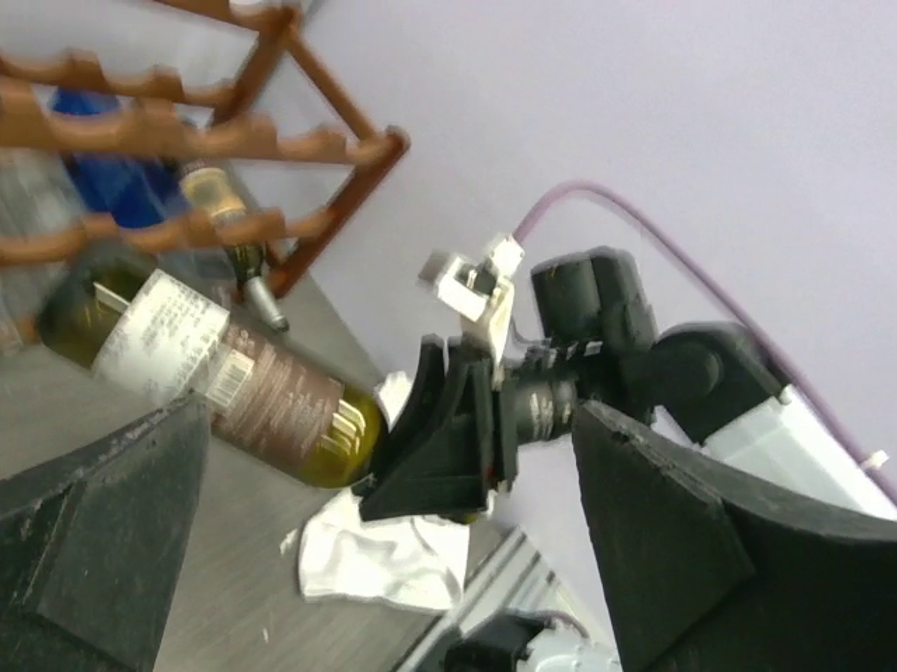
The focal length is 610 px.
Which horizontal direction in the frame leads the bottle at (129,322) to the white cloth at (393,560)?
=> Right.
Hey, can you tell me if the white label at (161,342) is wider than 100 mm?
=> No.
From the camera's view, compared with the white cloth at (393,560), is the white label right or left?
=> Left.
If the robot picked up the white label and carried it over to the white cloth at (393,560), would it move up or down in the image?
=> Down.
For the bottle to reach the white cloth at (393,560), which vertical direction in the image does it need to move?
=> Down.
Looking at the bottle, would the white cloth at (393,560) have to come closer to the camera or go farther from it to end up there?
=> Closer.
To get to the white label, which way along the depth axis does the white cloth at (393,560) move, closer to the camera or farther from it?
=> Closer.
